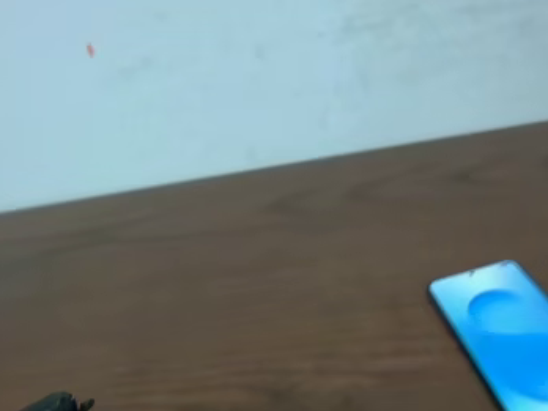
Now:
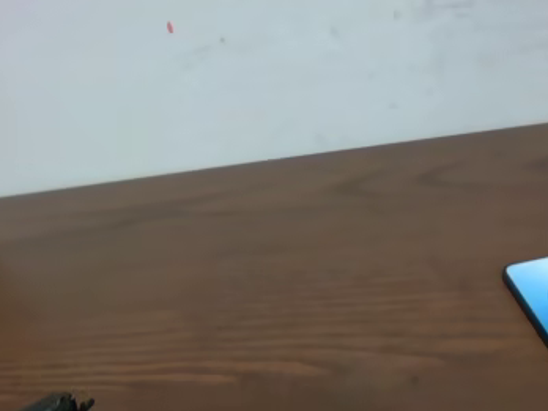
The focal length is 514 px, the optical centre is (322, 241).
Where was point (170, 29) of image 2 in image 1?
[91, 51]
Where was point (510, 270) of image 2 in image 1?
[434, 286]
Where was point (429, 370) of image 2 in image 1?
[361, 390]
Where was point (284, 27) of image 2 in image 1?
[208, 48]
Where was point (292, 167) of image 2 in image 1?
[224, 186]
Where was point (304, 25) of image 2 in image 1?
[229, 47]
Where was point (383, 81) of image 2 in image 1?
[310, 99]
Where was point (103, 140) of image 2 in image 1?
[25, 165]
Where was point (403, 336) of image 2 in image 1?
[337, 357]
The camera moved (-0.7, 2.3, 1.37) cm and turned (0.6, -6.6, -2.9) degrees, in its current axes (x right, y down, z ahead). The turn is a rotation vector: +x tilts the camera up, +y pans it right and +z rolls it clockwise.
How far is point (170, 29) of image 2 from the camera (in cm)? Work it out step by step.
In image 1: (91, 51)
Lens distortion: small
Corrected for the turn = (91, 51) rotated by (-0.6, 6.6, 2.9) degrees = (169, 55)
Shift in y = 55 - 29 = 26 px
Pixels from centre = 55 - 241 = -186 px
Depth = (focal length × move down - pixels from centre × move ahead) / shift = (514 × 2.3 - (-186) × 1.37) / 26 = (1182.2 - (-254.82)) / 26 = 1437.02 / 26 = 55.3 cm
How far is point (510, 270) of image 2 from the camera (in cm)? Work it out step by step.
In image 1: (434, 286)
Lens distortion: small
Corrected for the turn = (434, 286) rotated by (-0.6, 6.6, 2.9) degrees = (495, 300)
Shift in y = 300 - 270 = 30 px
Pixels from centre = 300 - 241 = 59 px
Depth = (focal length × move down - pixels from centre × move ahead) / shift = (514 × 2.3 - 59 × 1.37) / 30 = (1182.2 - 80.83) / 30 = 1101.37 / 30 = 36.7 cm
